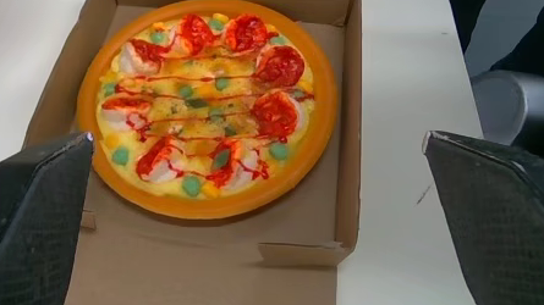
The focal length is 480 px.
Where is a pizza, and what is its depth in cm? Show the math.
Location: (205, 106)
Endpoints: (77, 109), (335, 109)
Apparent span = 335 − 77 = 258 px
Physical span ≈ 16.3 cm
Distance = focal length × physical span / apparent span = 480 × 16.3 / 258 = 30.3 cm
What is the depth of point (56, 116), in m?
0.310
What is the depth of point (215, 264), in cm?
27.3
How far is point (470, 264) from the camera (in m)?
0.085
